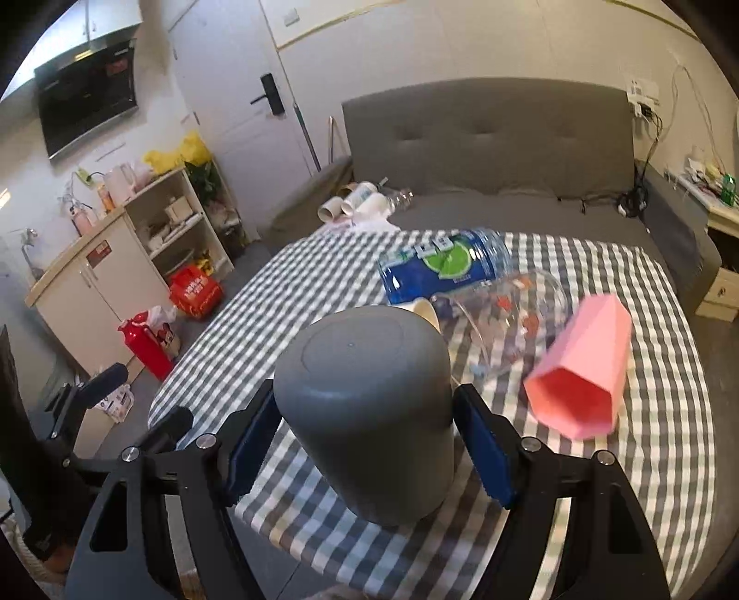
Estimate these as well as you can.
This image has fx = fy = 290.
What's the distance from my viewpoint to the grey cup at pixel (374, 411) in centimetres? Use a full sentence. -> The depth at the grey cup at pixel (374, 411) is 7.8 centimeters.
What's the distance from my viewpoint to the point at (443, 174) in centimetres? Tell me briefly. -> The depth at the point at (443, 174) is 97.8 centimeters.
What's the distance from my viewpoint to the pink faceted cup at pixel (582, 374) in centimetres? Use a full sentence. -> The depth at the pink faceted cup at pixel (582, 374) is 11.8 centimeters.
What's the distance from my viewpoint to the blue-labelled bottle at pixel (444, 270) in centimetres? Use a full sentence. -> The depth at the blue-labelled bottle at pixel (444, 270) is 21.7 centimeters.
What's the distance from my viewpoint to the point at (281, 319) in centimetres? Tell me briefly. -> The depth at the point at (281, 319) is 32.4 centimeters.
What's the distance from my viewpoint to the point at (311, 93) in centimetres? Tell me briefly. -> The depth at the point at (311, 93) is 105.4 centimeters.
